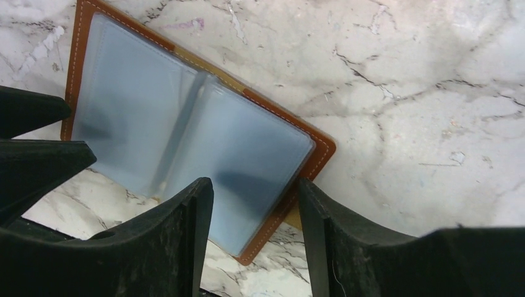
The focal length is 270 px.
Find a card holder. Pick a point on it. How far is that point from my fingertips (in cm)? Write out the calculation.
Where the fingertips would meet: pixel (254, 184), depth ≈ 14.9 cm
Card holder: pixel (174, 125), depth ≈ 15.4 cm
Forward = object depth − fingertip depth = 15.4 − 14.9 = 0.5 cm
Right of the fingertips ≈ -4.6 cm
Down from the fingertips ≈ -3.3 cm
Distance = √(forward² + right² + down²) = √(0.5² + (-4.6)² + (-3.3)²) = 5.7 cm
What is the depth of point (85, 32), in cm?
15.4
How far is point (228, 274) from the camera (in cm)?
20.3
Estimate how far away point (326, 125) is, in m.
0.143
